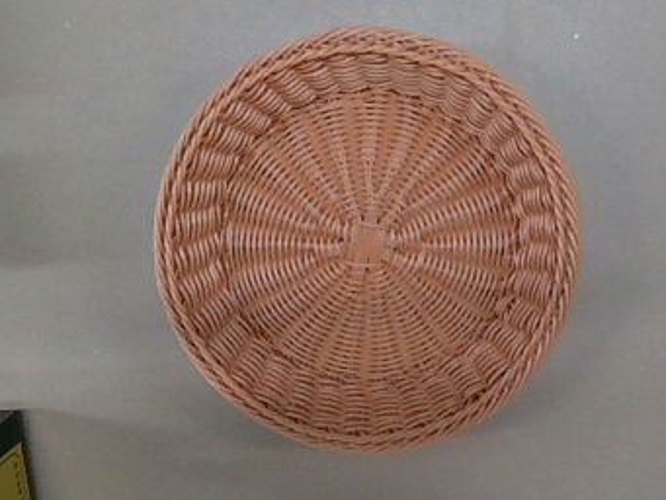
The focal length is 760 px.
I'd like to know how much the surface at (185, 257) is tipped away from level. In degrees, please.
57
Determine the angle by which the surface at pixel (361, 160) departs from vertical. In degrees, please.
89
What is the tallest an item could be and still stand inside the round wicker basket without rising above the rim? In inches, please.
1.7
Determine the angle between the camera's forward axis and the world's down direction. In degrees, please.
9
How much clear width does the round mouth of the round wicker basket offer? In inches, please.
10.8
